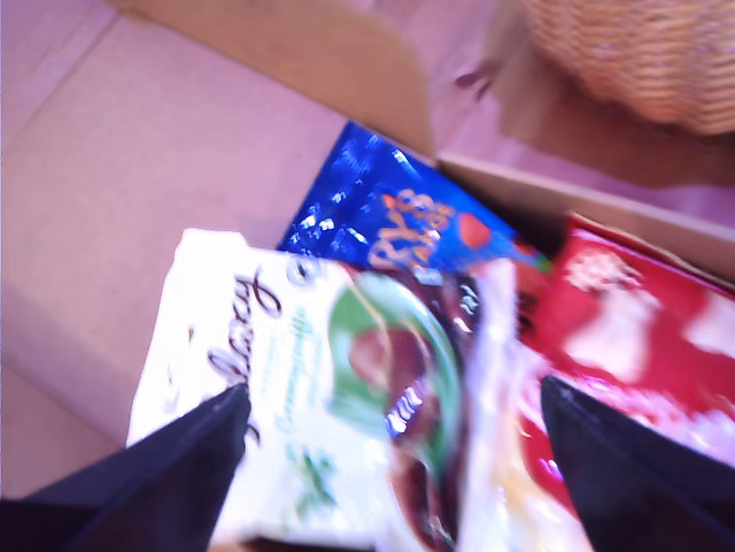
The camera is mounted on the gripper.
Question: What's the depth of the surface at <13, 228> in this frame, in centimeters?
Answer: 26.4 cm from the camera.

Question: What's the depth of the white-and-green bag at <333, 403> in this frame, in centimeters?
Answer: 20.0 cm from the camera.

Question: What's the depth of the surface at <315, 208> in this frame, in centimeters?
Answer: 25.1 cm from the camera.

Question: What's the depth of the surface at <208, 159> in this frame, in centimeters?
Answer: 27.0 cm from the camera.

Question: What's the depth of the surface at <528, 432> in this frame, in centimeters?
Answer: 20.2 cm from the camera.

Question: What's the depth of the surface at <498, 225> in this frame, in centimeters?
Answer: 25.1 cm from the camera.

